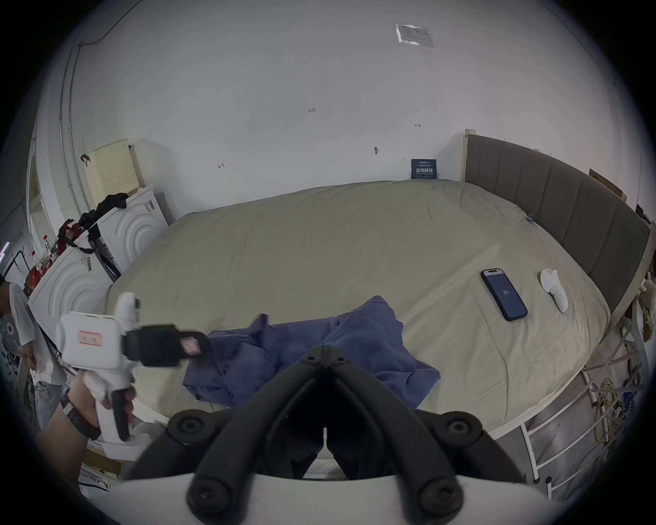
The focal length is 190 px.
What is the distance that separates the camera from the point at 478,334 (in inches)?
10.83

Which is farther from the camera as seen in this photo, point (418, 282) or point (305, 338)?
point (418, 282)

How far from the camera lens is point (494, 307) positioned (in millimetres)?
309

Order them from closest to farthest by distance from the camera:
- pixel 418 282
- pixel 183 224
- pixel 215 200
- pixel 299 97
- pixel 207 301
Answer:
pixel 418 282 < pixel 207 301 < pixel 299 97 < pixel 183 224 < pixel 215 200

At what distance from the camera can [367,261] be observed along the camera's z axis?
0.480m

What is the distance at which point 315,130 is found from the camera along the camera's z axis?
94.4 cm

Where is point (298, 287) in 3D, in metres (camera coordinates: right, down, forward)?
(-0.070, 0.056, 0.444)

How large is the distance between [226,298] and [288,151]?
0.948m

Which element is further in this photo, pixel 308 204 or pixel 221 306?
pixel 308 204

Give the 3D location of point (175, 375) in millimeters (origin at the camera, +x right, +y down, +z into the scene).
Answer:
(-316, 232, 274)

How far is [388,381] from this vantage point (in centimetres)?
19.2

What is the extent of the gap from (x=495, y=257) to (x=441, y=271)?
200mm

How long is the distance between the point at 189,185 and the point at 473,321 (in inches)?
65.89

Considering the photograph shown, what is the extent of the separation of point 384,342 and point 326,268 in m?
0.268

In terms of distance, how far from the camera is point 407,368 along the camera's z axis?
0.213 metres

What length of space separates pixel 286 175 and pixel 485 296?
115.9 cm

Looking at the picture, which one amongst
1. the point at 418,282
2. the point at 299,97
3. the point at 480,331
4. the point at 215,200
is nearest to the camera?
the point at 480,331

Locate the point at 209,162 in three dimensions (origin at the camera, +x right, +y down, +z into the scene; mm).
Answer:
(-795, -674, 1028)

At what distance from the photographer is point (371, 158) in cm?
103.6

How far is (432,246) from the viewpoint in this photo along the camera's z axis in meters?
0.488

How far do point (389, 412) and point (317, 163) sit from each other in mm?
1206

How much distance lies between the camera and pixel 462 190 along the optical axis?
794 millimetres

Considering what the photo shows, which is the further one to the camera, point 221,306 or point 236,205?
point 236,205
